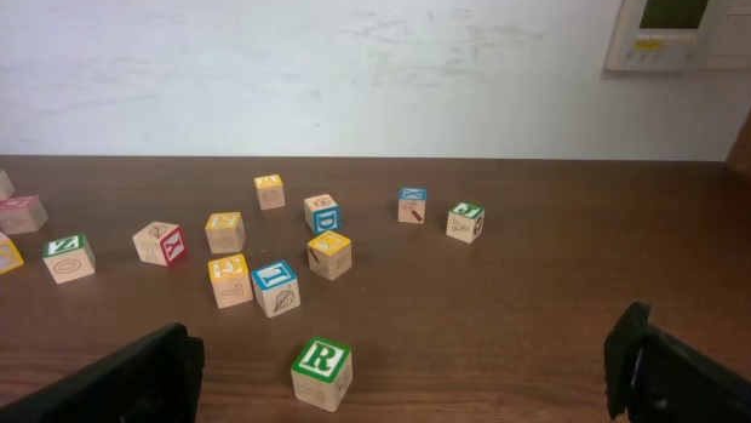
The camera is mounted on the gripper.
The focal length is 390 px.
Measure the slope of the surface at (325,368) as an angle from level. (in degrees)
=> Roughly 2°.
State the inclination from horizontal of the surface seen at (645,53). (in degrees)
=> Roughly 89°.
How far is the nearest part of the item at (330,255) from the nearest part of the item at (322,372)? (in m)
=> Roughly 0.10 meters.
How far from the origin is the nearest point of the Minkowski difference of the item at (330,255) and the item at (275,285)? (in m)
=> Roughly 0.03 meters.
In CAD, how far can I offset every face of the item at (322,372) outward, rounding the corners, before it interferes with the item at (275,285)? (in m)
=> Roughly 0.07 meters.
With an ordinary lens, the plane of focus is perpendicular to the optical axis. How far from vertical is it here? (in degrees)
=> Roughly 31°.
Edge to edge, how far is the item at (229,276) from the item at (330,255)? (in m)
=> Roughly 0.06 meters.
